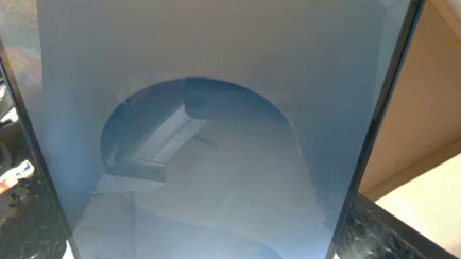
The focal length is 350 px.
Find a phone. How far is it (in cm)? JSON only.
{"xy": [200, 33], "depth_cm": 6.1}
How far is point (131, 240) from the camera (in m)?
0.09
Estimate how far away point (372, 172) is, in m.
0.92
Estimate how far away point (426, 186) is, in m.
2.07
